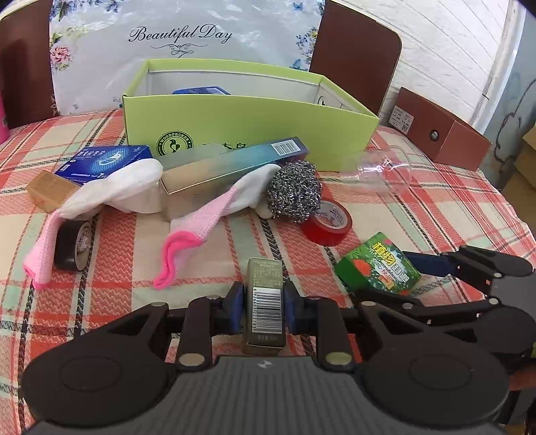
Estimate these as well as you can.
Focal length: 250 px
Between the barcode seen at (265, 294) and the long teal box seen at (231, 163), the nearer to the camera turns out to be the barcode.
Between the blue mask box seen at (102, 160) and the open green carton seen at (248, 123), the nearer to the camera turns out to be the blue mask box.
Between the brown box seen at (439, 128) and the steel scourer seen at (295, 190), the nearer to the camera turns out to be the steel scourer.
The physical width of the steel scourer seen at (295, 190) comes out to 46 millimetres.
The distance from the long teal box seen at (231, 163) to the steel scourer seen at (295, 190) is 56 millimetres.
